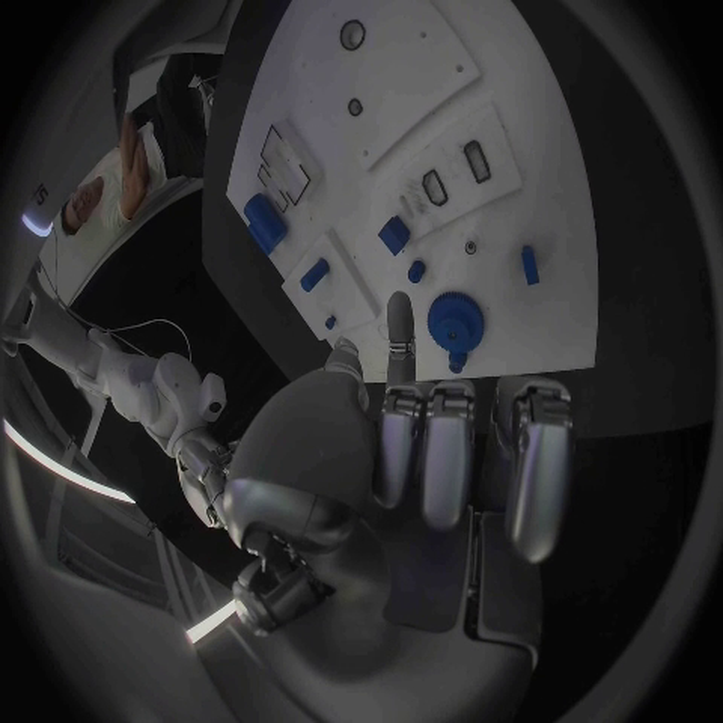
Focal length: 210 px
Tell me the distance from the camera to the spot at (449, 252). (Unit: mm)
165
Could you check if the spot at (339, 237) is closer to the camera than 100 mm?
no
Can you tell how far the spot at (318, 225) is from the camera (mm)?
217
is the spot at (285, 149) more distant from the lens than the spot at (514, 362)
no
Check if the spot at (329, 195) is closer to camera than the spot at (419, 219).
no
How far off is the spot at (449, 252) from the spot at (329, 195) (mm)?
130
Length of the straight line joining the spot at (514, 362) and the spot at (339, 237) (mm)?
225
